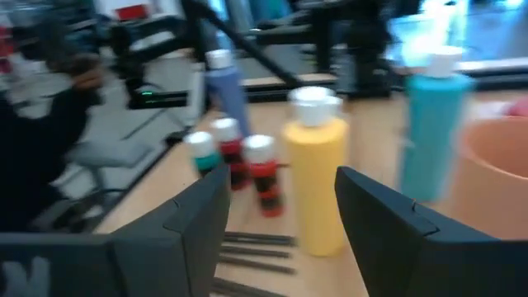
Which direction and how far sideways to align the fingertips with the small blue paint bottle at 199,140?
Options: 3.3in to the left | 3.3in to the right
3.3in to the left
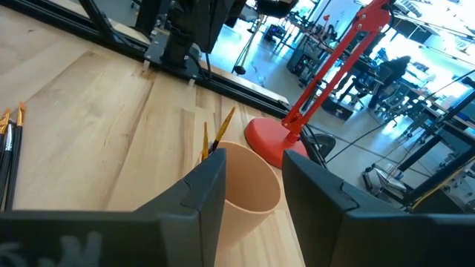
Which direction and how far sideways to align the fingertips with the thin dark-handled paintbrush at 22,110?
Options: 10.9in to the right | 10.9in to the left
10.9in to the left
